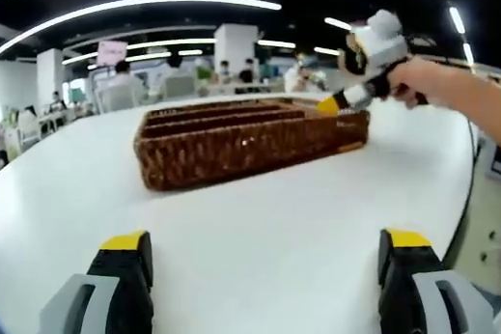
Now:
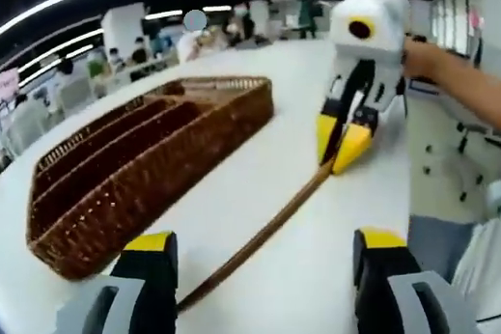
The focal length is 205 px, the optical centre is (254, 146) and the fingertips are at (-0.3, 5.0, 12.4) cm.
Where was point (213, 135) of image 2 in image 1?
[320, 136]
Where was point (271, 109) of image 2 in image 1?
[366, 137]
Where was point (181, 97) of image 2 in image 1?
[294, 107]
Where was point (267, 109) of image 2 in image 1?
[364, 135]
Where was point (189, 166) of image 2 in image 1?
[294, 151]
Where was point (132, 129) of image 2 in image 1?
[253, 113]
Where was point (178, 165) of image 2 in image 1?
[288, 145]
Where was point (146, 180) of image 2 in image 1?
[263, 143]
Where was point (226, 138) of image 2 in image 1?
[329, 143]
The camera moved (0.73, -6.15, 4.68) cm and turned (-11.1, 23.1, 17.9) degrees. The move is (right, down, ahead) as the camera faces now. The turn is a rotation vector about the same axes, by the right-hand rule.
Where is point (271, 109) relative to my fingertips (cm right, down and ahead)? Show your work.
Match in image 1: (366, 137)
Lens distortion: too large to triangulate
Estimated depth ≈ 28.9 cm
Right of the camera = (x - centre x) · depth / focal length = (271 - 254) · 28.9 / 205 = 2.4 cm
Down from the camera = (y - centre y) · depth / focal length = (109 - 146) · 28.9 / 205 = -5.2 cm
From the fingertips = (right, down, depth) - fingertips = (2.4, -5.2, 28.9) - (-0.3, 5.0, 12.4) = (2.7, -10.2, 16.5) cm
Between the fingers? no
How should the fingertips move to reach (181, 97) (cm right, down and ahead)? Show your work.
Match in image 1: (294, 107)
Lens distortion: small
With the camera's turn undone = (294, 107) rotated by (11.1, -23.1, -17.9) degrees = (189, 65)
Disparity in y = 65 - 97 = -32 px
Pixels from centre = 65 - 146 = -81 px
Depth = (focal length · move down - pixels from centre · move ahead) / disparity = (205 · (-6.15) - (-81) · 4.68) / (-32) = (-1260.75 - (-379.08)) / (-32) = -881.67 / (-32) = 27.6 cm
Right of the camera ≈ -10.5 cm
Down from the camera ≈ -7.0 cm
From the fingertips = (right, down, depth) - fingertips = (-10.5, -7.0, 27.6) - (-0.3, 5.0, 12.4) = (-10.2, -12.0, 15.2) cm
Between the fingers? no
